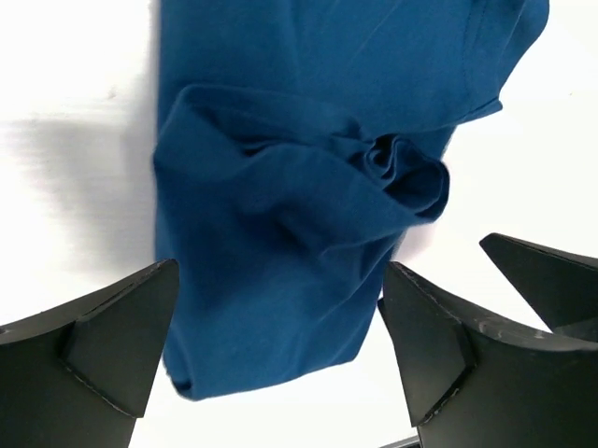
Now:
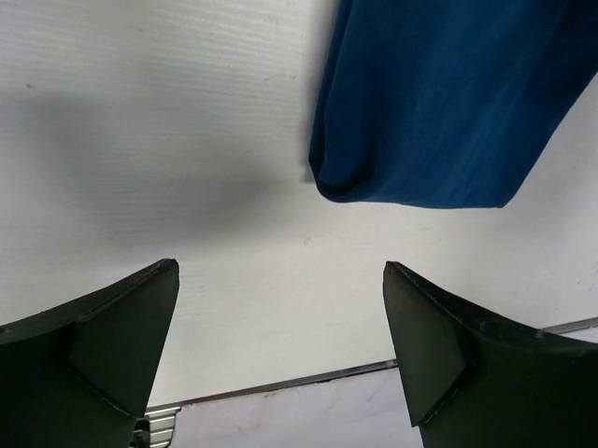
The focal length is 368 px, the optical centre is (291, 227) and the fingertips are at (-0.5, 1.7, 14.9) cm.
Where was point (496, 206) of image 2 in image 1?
[341, 362]
